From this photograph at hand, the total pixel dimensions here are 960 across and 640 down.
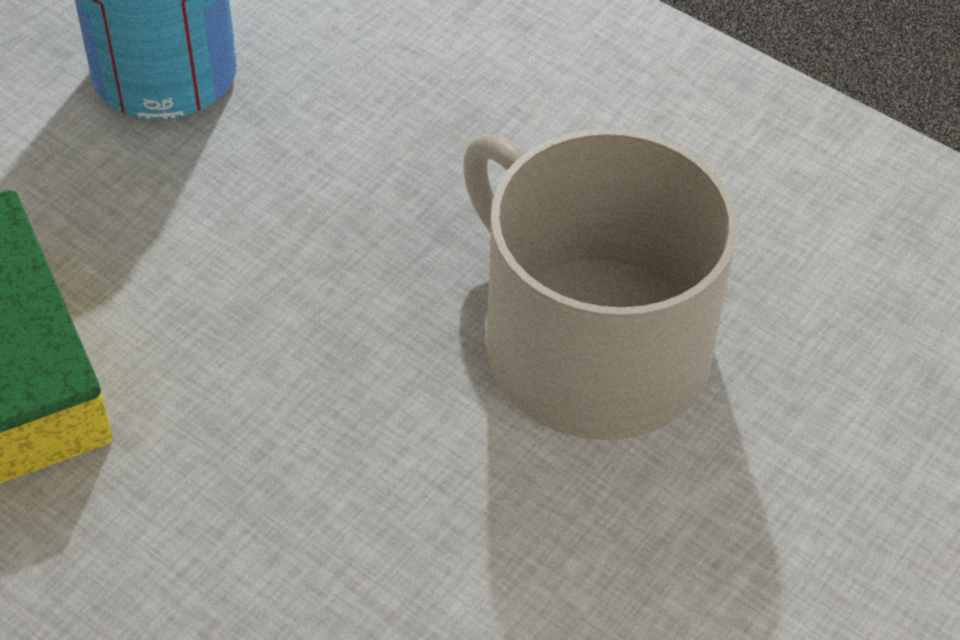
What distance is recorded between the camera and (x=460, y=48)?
0.827 meters

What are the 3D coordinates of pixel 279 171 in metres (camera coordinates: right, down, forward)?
(-0.087, -0.065, 0.777)

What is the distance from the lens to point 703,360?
2.247 ft

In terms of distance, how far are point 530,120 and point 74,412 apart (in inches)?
9.95

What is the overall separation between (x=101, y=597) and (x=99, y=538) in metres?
0.025

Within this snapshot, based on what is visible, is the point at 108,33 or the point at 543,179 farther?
the point at 108,33

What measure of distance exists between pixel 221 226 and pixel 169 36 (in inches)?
3.25

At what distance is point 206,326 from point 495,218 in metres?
0.140

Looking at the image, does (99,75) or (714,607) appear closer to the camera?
(714,607)

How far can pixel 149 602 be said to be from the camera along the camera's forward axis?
0.646 metres

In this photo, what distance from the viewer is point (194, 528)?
665 millimetres

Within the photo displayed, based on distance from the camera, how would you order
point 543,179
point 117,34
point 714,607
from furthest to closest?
point 117,34 > point 543,179 > point 714,607

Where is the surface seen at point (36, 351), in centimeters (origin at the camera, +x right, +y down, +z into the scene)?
(-16.6, 1.2, 66.9)

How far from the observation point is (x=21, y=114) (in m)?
0.796

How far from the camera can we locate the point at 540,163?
685 millimetres

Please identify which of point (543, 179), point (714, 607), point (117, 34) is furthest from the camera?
point (117, 34)

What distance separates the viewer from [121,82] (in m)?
0.773

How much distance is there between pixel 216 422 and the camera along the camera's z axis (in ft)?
2.281

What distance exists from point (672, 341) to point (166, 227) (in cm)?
23.3

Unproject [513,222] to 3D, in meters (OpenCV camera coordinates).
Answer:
(0.013, -0.038, 0.695)

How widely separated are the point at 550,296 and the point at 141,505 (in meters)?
0.175

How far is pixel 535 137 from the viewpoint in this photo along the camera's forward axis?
0.792 metres
